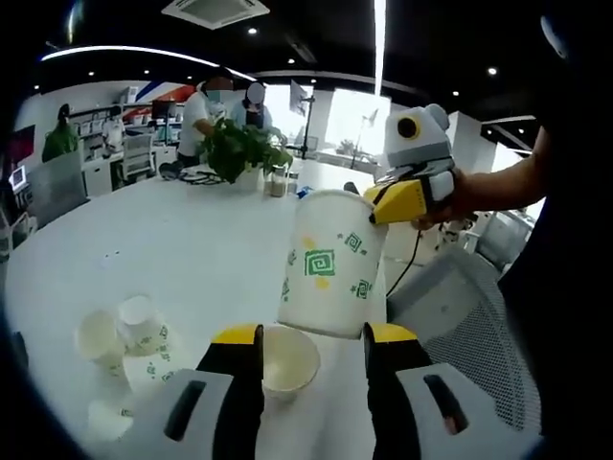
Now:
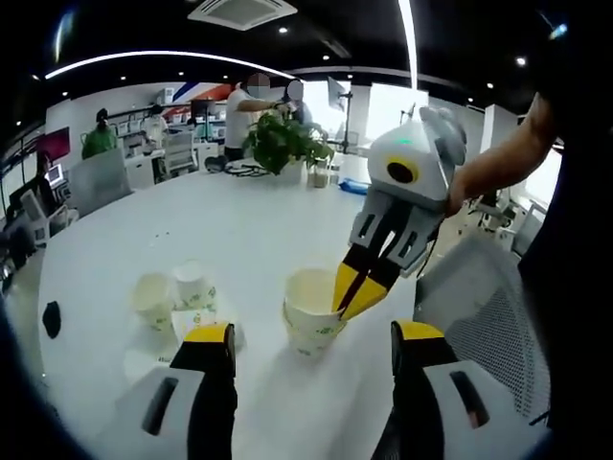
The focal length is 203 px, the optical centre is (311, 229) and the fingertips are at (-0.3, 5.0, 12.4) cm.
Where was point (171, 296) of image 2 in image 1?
[121, 338]
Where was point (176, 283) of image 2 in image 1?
[124, 325]
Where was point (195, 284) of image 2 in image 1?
[143, 326]
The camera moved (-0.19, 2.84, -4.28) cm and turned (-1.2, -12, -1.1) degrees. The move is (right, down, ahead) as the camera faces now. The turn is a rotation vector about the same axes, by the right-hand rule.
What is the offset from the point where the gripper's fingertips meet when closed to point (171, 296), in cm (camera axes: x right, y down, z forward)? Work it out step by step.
In image 1: (121, 338)
Lens distortion: too large to triangulate
Depth ≈ 20.3 cm
Right of the camera ≈ -17.8 cm
Down from the camera ≈ 8.6 cm
Offset = (right, down, depth) - fingertips = (-17.8, 8.6, 20.3) - (-0.3, 5.0, 12.4) = (-17.5, 3.6, 7.9) cm
Is that point where the fingertips would close? no
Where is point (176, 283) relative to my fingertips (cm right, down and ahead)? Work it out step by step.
In image 1: (124, 325)
Lens distortion: too large to triangulate
Depth ≈ 22.0 cm
Right of the camera ≈ -18.0 cm
Down from the camera ≈ 7.3 cm
Offset = (right, down, depth) - fingertips = (-18.0, 7.3, 22.0) - (-0.3, 5.0, 12.4) = (-17.7, 2.3, 9.6) cm
Is that point where the fingertips would close? no
